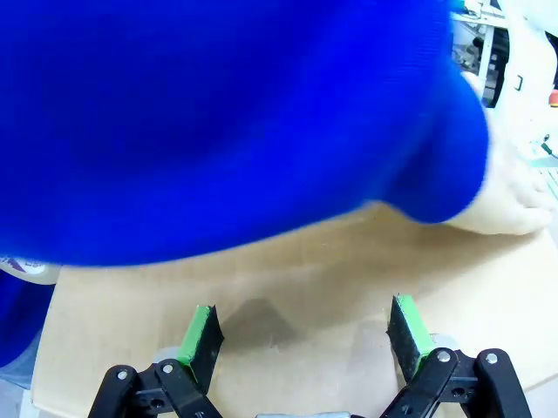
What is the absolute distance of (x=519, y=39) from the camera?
41.4 cm

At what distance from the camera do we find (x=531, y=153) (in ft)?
1.700

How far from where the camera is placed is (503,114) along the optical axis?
0.541 m

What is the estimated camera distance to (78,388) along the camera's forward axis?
124 mm

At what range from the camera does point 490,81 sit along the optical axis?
1.497 meters

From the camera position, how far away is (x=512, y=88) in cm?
48.4

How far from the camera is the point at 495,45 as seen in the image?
1.263 meters

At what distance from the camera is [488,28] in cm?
116.1
